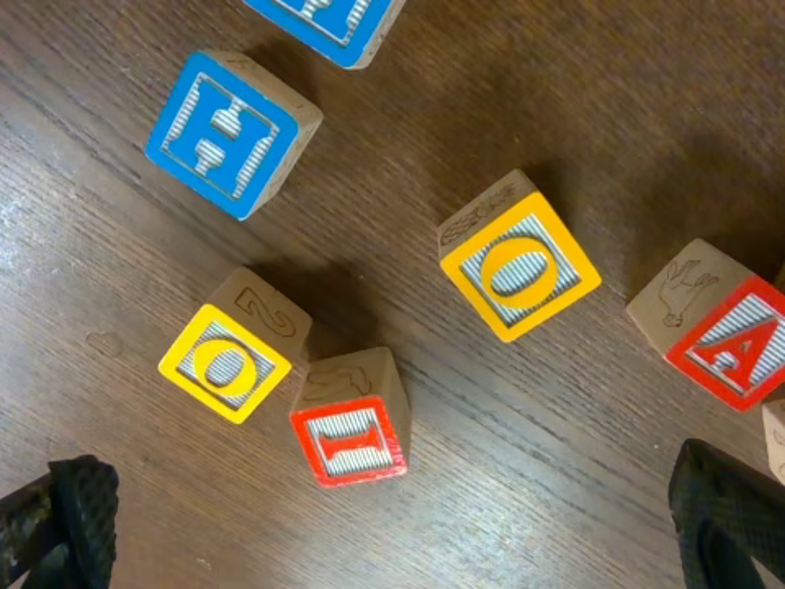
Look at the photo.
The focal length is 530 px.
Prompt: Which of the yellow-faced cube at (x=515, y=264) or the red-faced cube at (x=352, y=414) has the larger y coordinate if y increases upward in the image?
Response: the yellow-faced cube

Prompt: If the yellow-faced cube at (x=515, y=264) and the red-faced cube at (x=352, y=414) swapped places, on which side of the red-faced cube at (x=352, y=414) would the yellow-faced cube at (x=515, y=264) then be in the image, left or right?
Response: left

